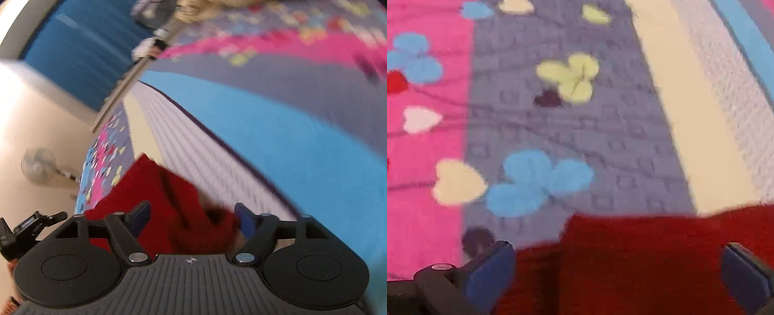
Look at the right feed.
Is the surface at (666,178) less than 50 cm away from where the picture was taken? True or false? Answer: True.
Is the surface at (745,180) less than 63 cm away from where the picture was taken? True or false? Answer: True.
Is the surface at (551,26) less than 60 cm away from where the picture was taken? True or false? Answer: True.
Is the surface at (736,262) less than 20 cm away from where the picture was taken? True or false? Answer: True.
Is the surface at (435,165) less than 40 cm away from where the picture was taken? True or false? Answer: True.
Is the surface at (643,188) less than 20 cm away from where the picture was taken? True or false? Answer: False.
